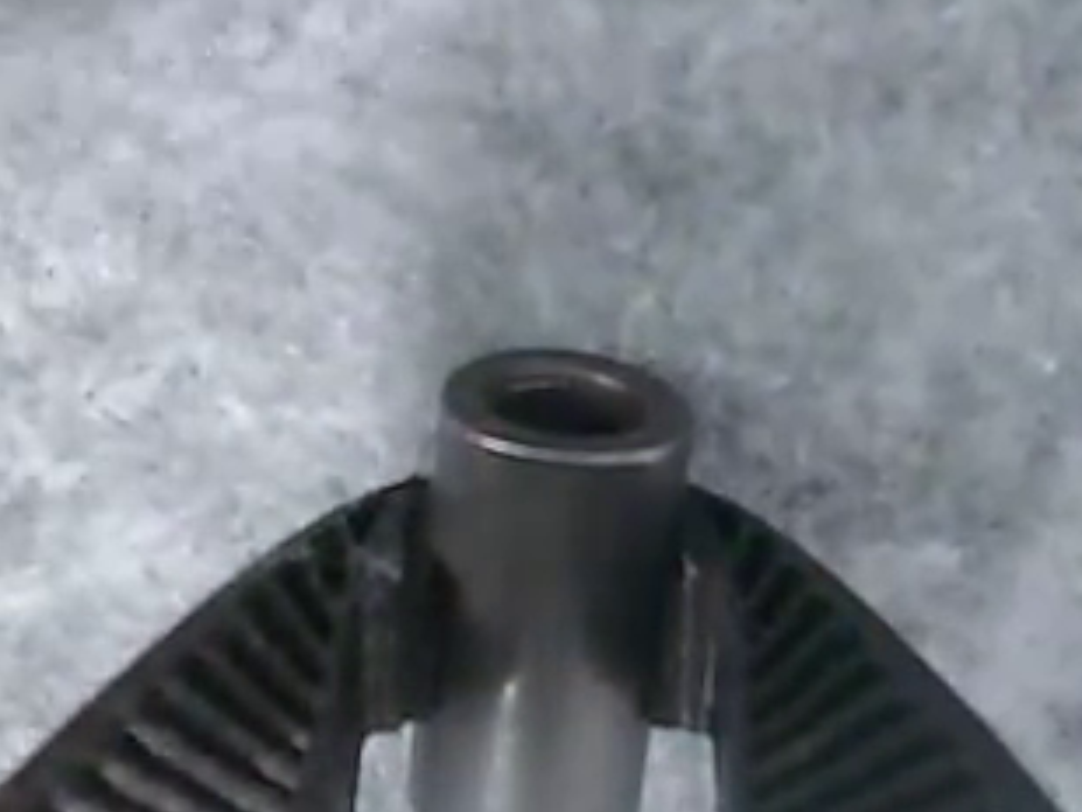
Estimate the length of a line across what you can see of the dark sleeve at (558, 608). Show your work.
Actual size ~ 2.4 cm
Endpoints: (366, 617), (712, 601)
Apparent size = sqrt((712 - 366)**2 + (617 - 601)**2) = 346 px
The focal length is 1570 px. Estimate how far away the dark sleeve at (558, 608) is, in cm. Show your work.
Distance = focal length * actual size / apparent size = 1570 * 2.4 / 346 = 10.9 cm
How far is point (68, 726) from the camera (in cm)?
9.5
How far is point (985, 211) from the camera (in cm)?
11.7
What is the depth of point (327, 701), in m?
0.099
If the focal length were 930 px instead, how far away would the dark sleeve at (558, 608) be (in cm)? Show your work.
Distance = focal length * actual size / apparent size = 930 * 2.4 / 346 = 6.5 cm
